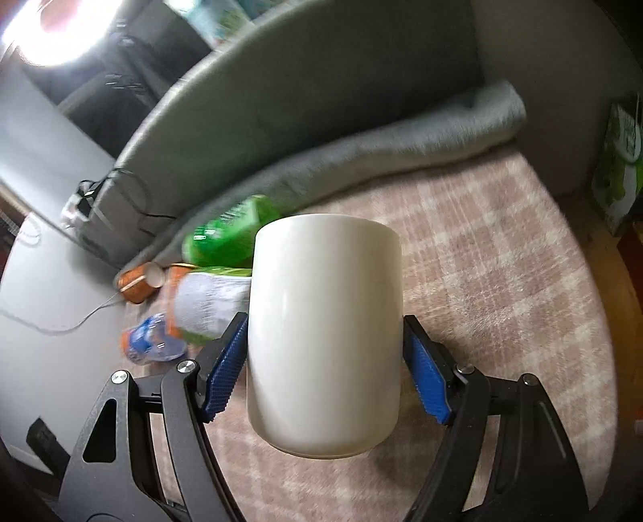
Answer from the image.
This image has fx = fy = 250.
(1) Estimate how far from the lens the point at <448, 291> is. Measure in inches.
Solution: 6.4 in.
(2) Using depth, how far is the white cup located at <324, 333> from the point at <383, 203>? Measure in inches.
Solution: 6.9 in.
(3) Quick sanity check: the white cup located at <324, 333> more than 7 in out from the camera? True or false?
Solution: False.
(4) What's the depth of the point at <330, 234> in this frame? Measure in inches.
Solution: 3.5 in.
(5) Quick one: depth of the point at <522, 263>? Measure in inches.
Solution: 5.4 in.
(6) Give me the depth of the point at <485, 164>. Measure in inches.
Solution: 7.2 in.
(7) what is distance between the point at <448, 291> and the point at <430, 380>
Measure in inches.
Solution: 4.1 in.
